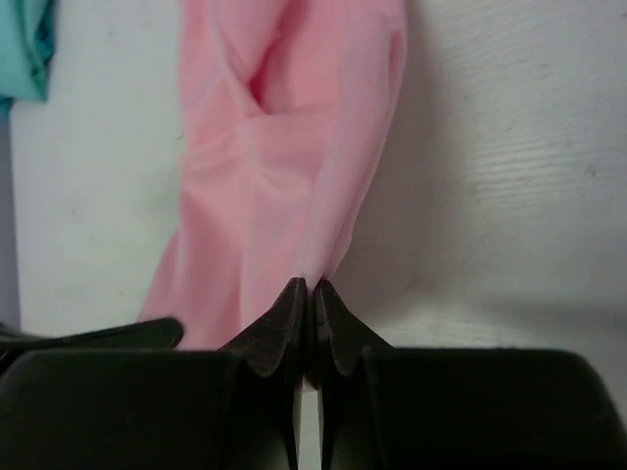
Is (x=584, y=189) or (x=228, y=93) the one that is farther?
(x=228, y=93)

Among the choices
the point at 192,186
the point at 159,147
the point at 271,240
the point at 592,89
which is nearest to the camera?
the point at 592,89

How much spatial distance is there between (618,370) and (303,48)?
239 millimetres

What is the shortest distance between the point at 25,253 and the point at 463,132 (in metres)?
0.623

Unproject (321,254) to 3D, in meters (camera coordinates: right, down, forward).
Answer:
(0.004, 0.008, 0.148)

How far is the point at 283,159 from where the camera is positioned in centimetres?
23.8

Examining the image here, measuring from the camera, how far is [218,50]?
26.2 centimetres

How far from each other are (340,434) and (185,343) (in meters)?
0.246

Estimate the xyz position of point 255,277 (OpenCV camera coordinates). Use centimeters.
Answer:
(-3.6, 2.8, 24.4)

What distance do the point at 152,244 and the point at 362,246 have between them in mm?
230

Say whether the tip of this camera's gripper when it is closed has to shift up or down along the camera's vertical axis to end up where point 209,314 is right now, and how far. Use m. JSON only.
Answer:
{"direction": "down", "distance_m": 0.037}

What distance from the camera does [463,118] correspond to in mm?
206

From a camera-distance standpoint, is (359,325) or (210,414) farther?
(359,325)

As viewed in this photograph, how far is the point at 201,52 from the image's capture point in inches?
10.85

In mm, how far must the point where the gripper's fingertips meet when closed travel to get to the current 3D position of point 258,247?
100

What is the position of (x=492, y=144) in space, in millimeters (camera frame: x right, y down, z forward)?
(94, -46, 198)

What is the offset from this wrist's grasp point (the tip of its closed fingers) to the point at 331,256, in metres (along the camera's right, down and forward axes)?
(0.011, -0.010, 0.001)

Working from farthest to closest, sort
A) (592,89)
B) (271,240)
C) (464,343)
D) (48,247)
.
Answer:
1. (48,247)
2. (271,240)
3. (464,343)
4. (592,89)

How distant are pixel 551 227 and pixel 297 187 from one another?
13.5 centimetres

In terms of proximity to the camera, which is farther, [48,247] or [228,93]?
[48,247]

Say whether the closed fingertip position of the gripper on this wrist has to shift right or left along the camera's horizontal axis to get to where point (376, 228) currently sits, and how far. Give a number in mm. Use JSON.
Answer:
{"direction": "right", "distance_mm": 43}

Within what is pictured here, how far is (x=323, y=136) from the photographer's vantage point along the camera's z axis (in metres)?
0.228

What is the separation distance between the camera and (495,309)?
200 millimetres

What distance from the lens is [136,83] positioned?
1.248 ft

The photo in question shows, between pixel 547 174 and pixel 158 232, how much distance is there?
0.320 meters

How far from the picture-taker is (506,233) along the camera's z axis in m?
0.196

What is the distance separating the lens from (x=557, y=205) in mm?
183
